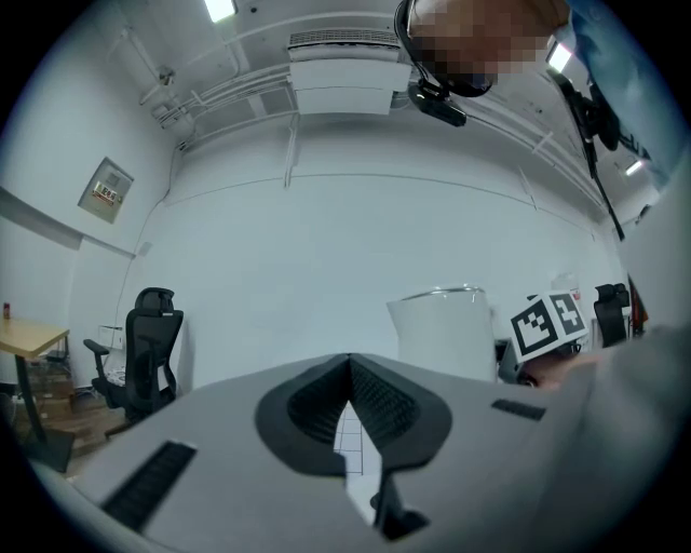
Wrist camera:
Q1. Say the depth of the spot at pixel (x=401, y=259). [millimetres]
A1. 976

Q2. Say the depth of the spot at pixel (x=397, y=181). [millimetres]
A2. 1118

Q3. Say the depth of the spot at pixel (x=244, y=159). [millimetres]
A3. 1216

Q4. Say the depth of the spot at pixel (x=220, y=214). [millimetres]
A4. 1072

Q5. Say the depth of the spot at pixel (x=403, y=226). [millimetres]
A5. 1029

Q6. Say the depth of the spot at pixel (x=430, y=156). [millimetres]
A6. 1227

